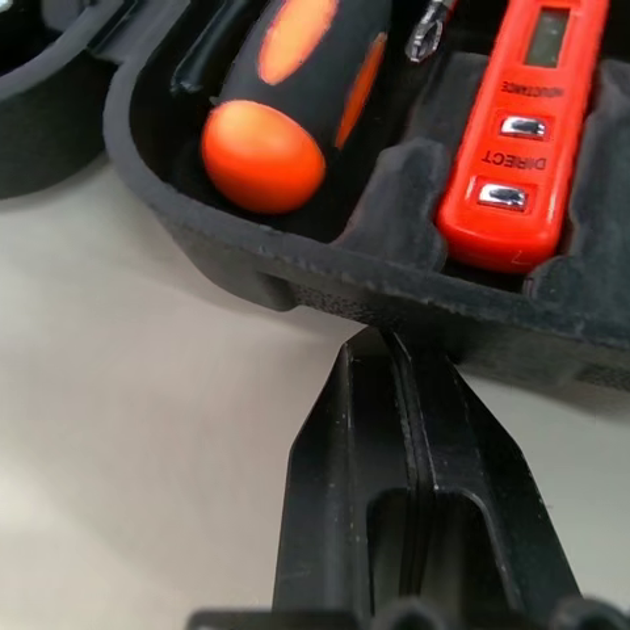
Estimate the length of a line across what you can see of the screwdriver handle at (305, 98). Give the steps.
Physical span ≈ 2.5 cm
Edge pixels: (235, 63), (355, 123)
Span in pixels = sqrt((355 - 235)^2 + (123 - 63)^2) = 134 px
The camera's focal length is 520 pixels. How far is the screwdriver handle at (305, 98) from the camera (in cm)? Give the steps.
Depth = focal length * physical span / span in pixels = 520 * 2.5 / 134 = 9.7 cm
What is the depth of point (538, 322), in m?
0.07
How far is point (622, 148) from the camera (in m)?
0.09
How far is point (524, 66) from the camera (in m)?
0.09
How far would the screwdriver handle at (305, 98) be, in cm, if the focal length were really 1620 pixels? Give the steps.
Depth = focal length * physical span / span in pixels = 1620 * 2.5 / 134 = 30.2 cm
